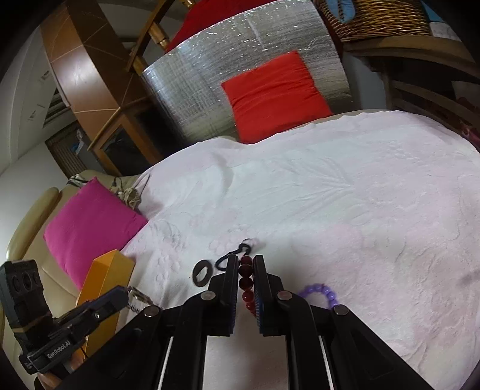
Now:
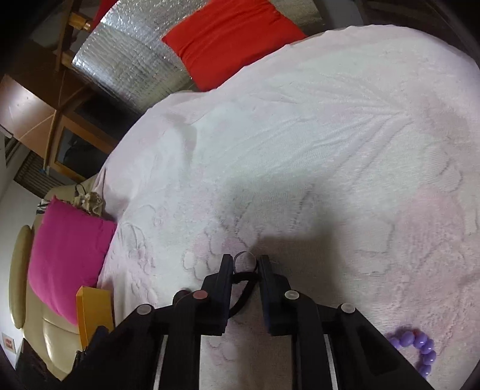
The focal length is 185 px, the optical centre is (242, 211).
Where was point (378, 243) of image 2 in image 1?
[309, 243]
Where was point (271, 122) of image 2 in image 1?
[279, 182]
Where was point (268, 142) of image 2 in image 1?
[274, 193]
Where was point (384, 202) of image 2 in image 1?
[317, 227]
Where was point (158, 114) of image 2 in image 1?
[206, 150]
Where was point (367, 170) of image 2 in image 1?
[315, 213]
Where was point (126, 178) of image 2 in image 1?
[167, 189]
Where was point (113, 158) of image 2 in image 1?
[158, 169]
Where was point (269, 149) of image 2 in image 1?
[273, 197]
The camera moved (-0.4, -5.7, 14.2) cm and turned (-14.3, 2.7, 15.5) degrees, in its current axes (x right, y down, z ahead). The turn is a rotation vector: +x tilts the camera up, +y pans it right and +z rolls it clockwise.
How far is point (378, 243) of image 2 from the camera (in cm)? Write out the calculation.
Same point in image 1: (309, 243)
Lens distortion: too large to triangulate
Depth: about 8.6 cm
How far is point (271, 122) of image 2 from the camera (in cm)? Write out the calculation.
Same point in image 1: (279, 182)
Lens distortion: too large to triangulate
Depth: about 18.6 cm
